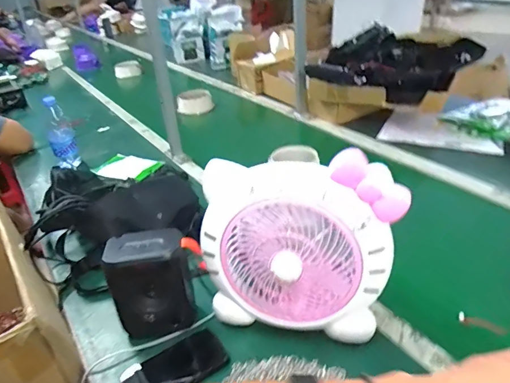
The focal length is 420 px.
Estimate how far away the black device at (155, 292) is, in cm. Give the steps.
Endpoints: (135, 232), (163, 337)
Physical size ~ 16.0 cm
Size in the image = sqrt((163 - 135)**2 + (337 - 232)**2) = 109 px
Distance from the camera = focal length * physical size / size in the image = 420 * 16.0 / 109 = 61.7 cm
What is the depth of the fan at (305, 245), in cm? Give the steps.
Endpoints: (204, 197), (412, 197)
Physical size ~ 28.3 cm
Size in the image = 412 - 204 = 208 px
Distance from the camera = focal length * physical size / size in the image = 420 * 28.3 / 208 = 57.1 cm
